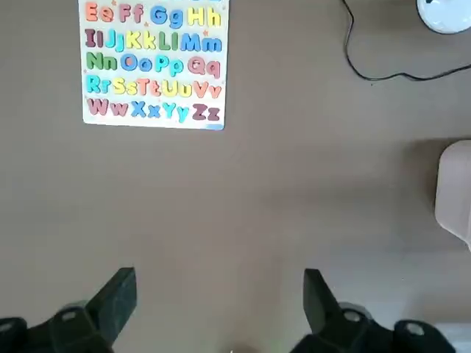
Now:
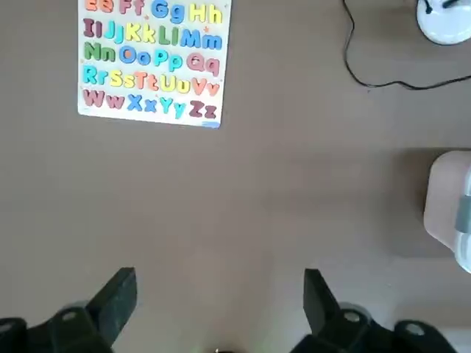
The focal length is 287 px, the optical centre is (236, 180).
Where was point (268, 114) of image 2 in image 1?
[271, 113]
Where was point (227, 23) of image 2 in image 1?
[225, 25]
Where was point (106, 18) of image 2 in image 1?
[106, 27]
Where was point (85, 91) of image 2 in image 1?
[90, 100]
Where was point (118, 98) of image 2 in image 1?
[121, 106]
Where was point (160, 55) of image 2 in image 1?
[161, 61]
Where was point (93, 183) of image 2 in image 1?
[101, 190]
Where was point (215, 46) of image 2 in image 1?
[215, 49]
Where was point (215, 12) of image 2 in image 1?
[214, 15]
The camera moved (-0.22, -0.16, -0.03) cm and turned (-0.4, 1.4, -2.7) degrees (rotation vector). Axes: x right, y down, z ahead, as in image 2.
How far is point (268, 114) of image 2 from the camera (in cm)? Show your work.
In image 1: (271, 113)
Lens distortion: small
Corrected for the turn = (271, 113) rotated by (0.4, -1.4, 2.7) degrees = (267, 113)
Parallax in x = 267 - 268 = -1 px, too small to triangulate
Depth by eye ≈ 60.1 cm
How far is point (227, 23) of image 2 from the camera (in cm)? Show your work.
In image 1: (225, 25)
Lens distortion: small
Corrected for the turn = (225, 25) rotated by (0.4, -1.4, 2.7) degrees = (225, 22)
Parallax in x = 225 - 227 = -2 px, too small to triangulate
Depth by eye ≈ 56.4 cm
